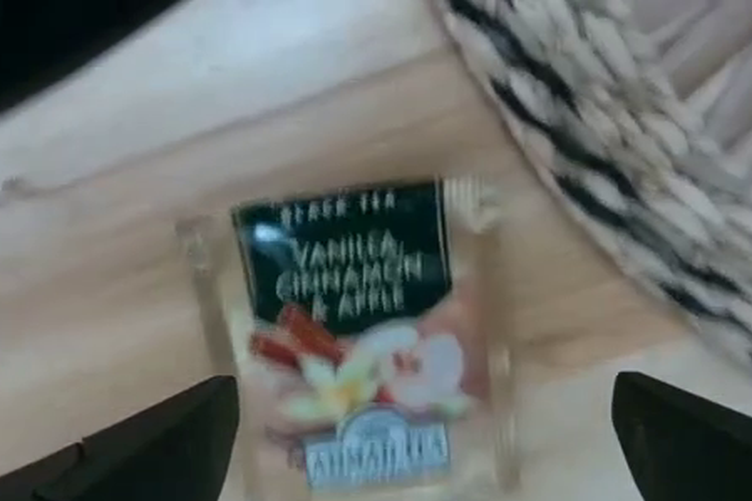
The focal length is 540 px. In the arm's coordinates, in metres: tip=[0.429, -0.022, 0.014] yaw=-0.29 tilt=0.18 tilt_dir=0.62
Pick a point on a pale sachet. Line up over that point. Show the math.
Pale sachet: pixel (364, 342)
Going straight down, the gripper lands at: (415, 372)
Offset right in the image: about -0.012 m
Offset up in the image: about 0.008 m
Image right, in the arm's axes = (cos(yaw), sin(yaw)) = (cos(-0.29), sin(-0.29)) = (0.958, -0.286)
Image up, in the arm's axes = (-sin(yaw), cos(yaw)) = (0.286, 0.958)
Move = offset right * image right + offset up * image up = -0.012 * (0.958, -0.286) + 0.008 * (0.286, 0.958) = (-0.009, 0.011) m
Target = tip + move = (0.429, -0.022) + (-0.009, 0.011) = (0.420, -0.011) m
Distance to move = sqrt((-0.009)^2 + 0.011^2) = 0.014 m
Lined up already (within 0.02 m)? 0.014 < 0.02, so yes
